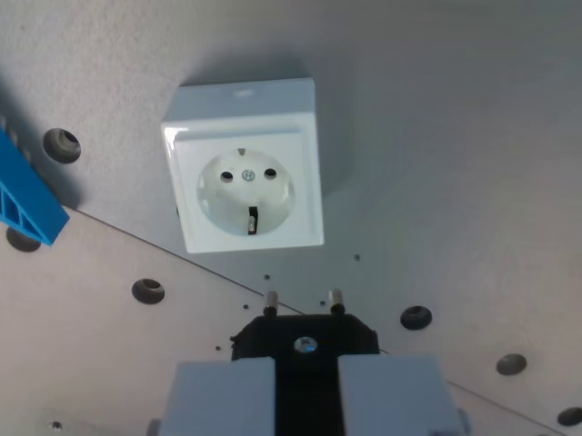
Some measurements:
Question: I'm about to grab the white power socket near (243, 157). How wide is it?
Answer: Approximately 6.0 cm

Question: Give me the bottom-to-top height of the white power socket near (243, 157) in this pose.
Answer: Approximately 5.1 cm

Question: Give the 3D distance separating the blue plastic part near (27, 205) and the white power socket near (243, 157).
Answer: Approximately 10.3 cm

